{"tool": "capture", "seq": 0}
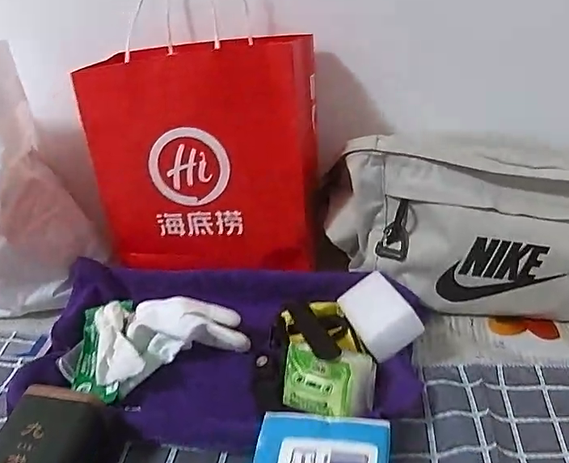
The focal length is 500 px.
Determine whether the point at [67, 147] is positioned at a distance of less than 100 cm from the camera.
Yes.
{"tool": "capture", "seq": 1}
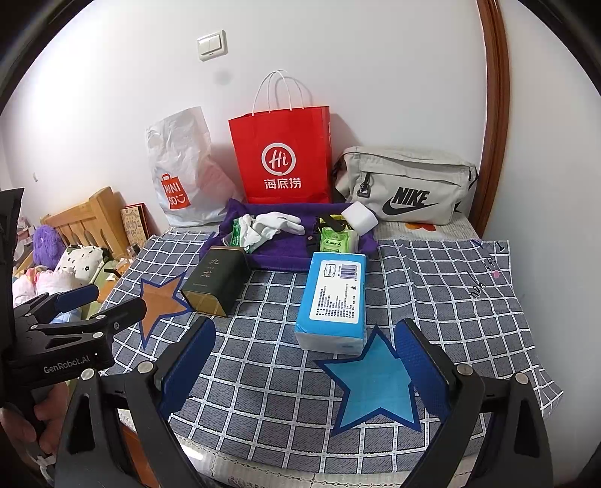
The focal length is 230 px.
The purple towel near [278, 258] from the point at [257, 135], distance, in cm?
Roughly 30.2 cm in a straight line.
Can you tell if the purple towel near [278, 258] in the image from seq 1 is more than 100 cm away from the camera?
No.
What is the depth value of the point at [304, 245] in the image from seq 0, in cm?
Looks like 52.5 cm.
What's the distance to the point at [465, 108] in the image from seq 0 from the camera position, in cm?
It's about 55.3 cm away.
